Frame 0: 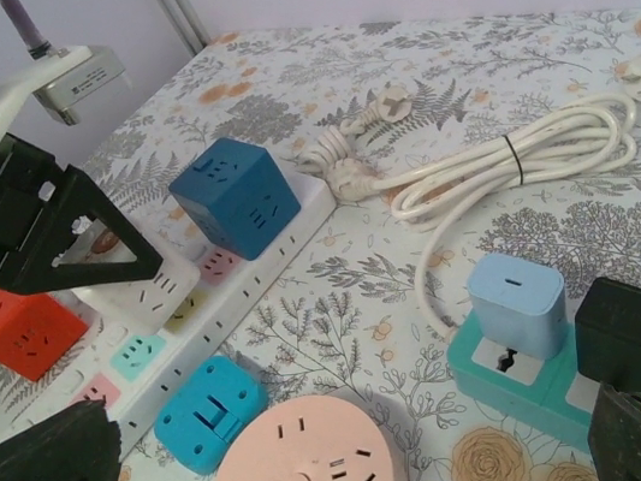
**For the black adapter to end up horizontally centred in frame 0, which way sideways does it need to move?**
left

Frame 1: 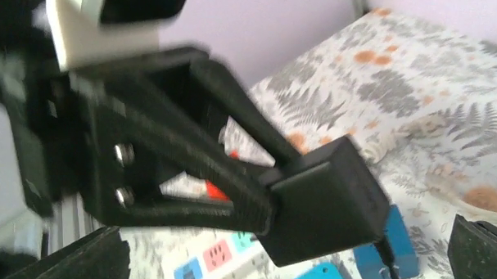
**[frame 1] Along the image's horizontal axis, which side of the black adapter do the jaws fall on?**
left

